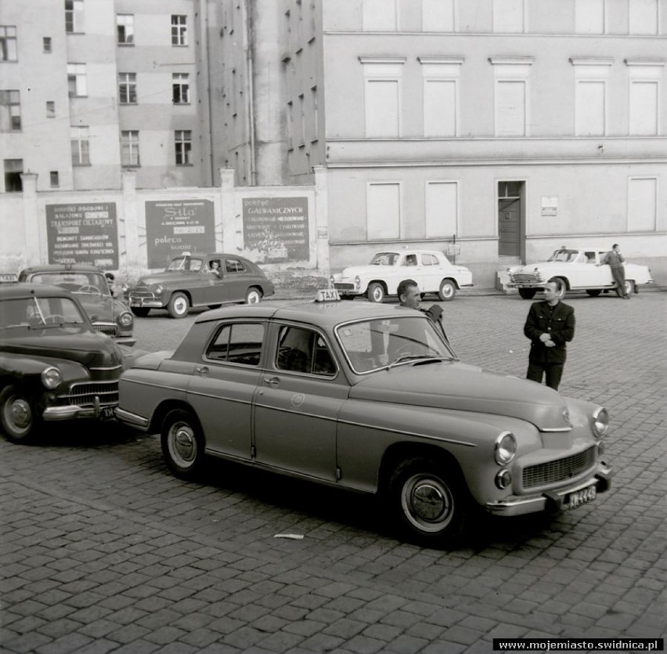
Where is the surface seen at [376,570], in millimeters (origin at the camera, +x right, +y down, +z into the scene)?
(281, 1604, 5969)

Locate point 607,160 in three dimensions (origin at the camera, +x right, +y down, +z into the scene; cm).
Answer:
(1052, -639, 3472)

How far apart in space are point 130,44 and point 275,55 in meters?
17.6

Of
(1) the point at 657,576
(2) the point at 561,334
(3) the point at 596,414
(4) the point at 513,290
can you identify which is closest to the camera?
(1) the point at 657,576

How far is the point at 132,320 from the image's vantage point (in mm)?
17109

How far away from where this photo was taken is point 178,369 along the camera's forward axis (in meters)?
8.39

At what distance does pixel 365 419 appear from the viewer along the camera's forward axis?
671 centimetres

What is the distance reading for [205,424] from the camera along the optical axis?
798cm

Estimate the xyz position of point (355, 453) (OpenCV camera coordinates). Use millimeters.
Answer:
(166, 940, 6758)

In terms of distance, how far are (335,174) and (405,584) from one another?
1089 inches

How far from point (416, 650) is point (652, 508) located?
128 inches

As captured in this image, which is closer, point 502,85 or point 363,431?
point 363,431

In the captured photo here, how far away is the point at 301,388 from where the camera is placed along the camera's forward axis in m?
7.29

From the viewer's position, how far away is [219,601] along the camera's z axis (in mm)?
5449

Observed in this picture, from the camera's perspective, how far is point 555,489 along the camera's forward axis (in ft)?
20.7

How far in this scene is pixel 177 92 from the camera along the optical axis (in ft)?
174

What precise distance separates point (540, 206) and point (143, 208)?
14.7 meters

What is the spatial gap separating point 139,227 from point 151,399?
23.0 m

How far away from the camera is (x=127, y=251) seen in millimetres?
30547

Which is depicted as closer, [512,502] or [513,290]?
[512,502]

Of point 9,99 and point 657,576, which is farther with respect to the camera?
point 9,99

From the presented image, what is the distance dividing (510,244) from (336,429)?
29448mm

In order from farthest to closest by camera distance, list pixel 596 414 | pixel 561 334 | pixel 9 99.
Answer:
1. pixel 9 99
2. pixel 561 334
3. pixel 596 414
